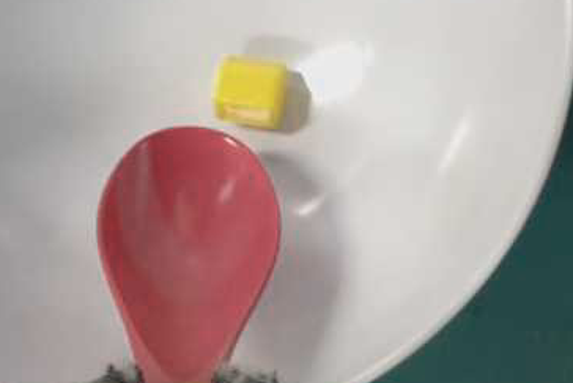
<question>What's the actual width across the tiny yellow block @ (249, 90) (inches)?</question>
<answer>0.6 inches</answer>
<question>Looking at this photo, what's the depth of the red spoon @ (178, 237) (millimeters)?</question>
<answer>183 millimeters</answer>
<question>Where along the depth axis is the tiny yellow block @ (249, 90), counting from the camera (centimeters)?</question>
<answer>23.0 centimeters</answer>
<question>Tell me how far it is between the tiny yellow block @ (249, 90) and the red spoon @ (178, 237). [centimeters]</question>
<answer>6.2 centimeters</answer>
